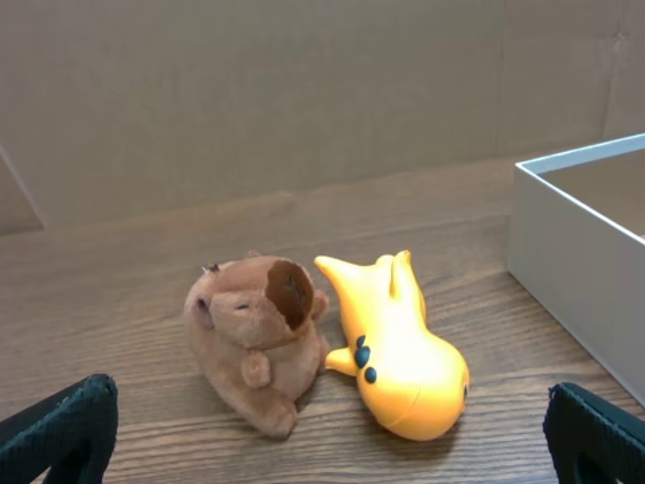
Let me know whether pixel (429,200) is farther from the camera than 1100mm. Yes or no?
No.

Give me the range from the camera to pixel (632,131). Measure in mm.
581

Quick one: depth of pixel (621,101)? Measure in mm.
560

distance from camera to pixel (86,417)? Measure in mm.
84

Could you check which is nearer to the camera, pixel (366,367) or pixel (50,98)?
pixel (366,367)

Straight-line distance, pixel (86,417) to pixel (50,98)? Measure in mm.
594

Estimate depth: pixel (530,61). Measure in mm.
532

